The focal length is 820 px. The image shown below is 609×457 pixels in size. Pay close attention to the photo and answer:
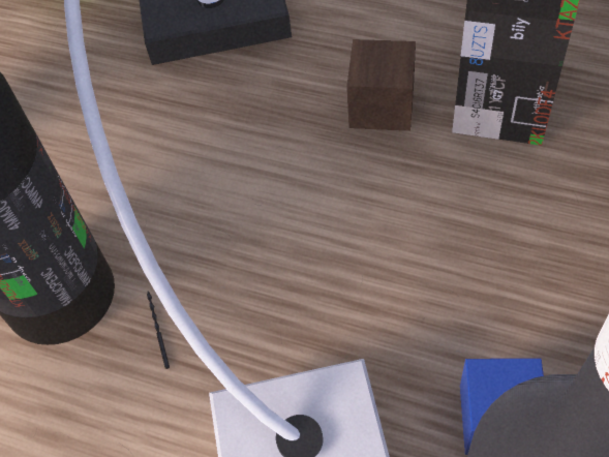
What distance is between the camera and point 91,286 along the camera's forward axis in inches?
20.54

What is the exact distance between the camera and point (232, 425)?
1.485 feet

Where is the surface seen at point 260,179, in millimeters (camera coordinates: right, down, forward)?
(-32, -36, 601)

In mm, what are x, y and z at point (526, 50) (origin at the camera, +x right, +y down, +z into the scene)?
(142, -114, 525)

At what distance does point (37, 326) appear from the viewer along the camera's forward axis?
0.518m

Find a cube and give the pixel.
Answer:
(381, 85)

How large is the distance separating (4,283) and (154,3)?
0.974 ft

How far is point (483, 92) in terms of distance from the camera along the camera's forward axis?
56.6cm

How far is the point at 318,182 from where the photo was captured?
1.953ft

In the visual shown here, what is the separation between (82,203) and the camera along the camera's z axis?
60.2 cm

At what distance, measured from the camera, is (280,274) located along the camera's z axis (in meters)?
0.556

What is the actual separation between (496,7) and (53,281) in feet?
1.031

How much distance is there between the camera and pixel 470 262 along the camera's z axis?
549 millimetres
